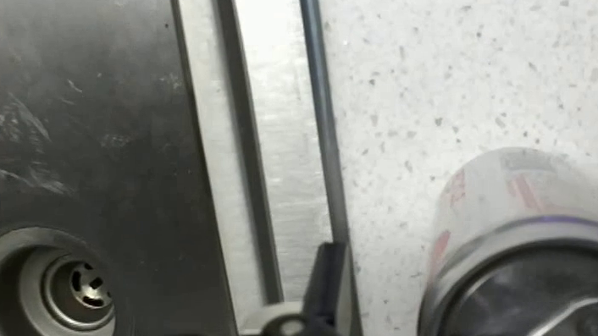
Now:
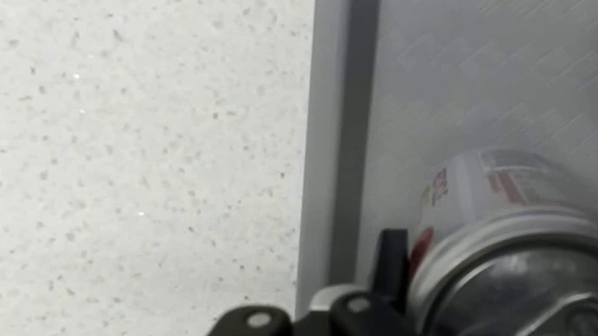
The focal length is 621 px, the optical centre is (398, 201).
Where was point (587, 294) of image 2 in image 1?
moved
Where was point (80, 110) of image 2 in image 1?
hidden
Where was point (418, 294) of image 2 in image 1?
moved
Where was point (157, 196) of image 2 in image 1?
out of view
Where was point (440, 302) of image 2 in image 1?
moved
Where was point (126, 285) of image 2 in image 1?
out of view
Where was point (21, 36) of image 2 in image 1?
[402, 247]
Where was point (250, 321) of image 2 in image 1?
on the gripper
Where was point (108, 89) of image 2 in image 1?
hidden
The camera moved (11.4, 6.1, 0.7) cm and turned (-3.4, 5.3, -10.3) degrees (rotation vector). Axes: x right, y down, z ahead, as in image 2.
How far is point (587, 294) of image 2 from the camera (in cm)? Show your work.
In image 1: it moved, so can't triangulate
Depth ~ 12.2 cm
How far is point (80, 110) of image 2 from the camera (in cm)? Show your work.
In image 1: hidden, so can't triangulate
Depth ~ 22.9 cm
